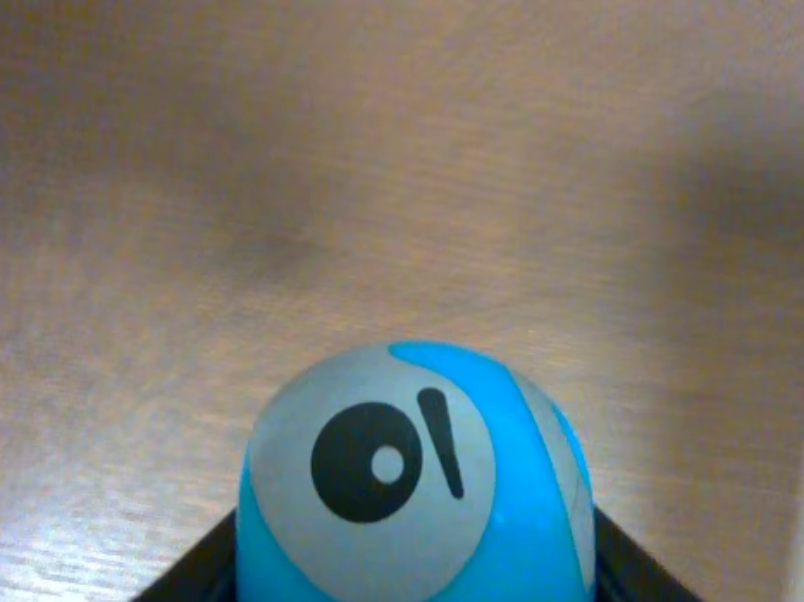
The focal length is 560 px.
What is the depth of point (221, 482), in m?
0.175
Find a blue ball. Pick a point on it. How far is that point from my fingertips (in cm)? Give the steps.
Where the fingertips would meet: pixel (414, 509), depth ≈ 9.5 cm
Blue ball: pixel (415, 513), depth ≈ 6.9 cm
Forward = object depth - fingertip depth = 6.9 - 9.5 = -2.6 cm
Right of the fingertips ≈ 0.0 cm
Down from the fingertips ≈ -0.9 cm
Straight-line distance = √(forward² + right² + down²) = √((-2.6)² + 0.0² + (-0.9)²) = 2.8 cm
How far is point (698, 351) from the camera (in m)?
0.175
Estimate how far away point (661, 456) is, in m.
0.177
